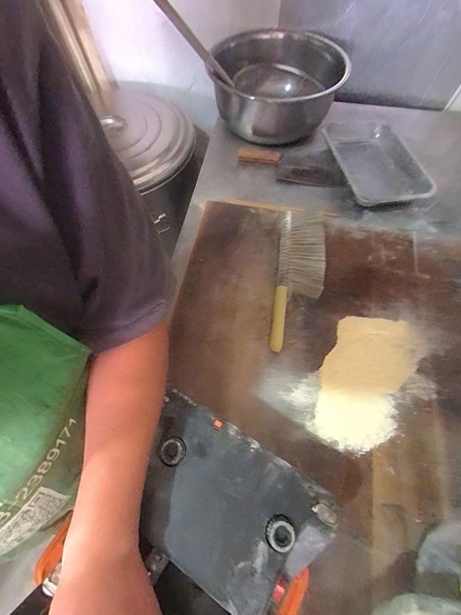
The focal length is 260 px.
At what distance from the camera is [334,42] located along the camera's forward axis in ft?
2.42

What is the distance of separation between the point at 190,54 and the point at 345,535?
1266mm

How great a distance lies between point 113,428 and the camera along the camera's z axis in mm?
242

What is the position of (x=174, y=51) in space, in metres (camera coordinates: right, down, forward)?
(-0.187, -0.851, 0.873)

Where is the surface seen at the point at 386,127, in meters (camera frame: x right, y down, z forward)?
(0.417, -0.482, 0.703)

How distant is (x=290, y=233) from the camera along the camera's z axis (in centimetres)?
53.6

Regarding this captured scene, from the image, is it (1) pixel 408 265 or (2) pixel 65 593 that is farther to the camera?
(1) pixel 408 265

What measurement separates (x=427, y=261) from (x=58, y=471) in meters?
0.68

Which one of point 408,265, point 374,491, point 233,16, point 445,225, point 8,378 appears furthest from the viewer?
point 233,16

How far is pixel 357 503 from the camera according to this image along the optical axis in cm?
36.5

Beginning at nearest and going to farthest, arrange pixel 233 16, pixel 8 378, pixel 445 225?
pixel 8 378 → pixel 445 225 → pixel 233 16

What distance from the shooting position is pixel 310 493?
277 mm

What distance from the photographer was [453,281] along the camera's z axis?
0.52 meters

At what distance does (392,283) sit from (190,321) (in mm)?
399

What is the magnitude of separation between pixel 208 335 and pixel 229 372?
0.250ft

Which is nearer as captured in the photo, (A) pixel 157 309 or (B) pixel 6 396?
(B) pixel 6 396

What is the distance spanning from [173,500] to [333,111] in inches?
40.11

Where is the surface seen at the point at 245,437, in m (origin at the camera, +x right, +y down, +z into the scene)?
(0.017, 0.147, 0.298)

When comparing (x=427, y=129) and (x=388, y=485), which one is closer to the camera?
(x=388, y=485)

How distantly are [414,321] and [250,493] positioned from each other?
0.41m

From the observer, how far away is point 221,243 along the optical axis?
1.837 feet

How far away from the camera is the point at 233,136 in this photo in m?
0.75

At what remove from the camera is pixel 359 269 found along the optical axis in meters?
0.53
